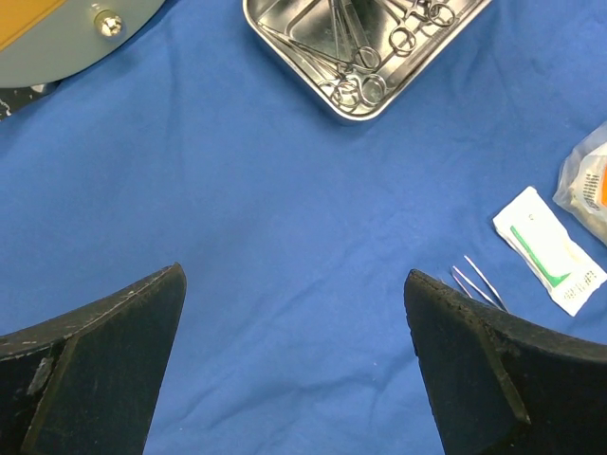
Operator: Check whether the tray at (353, 49) lies right of the TCP.
Robot: yes
Operator: How far is the tray at (353, 49) in front of your fingers, counting only the gripper's forward direction? Answer in a sentence.
Robot: Only counting the approach direction, the tray at (353, 49) is forward of the fingertip plane by 29.1 cm.
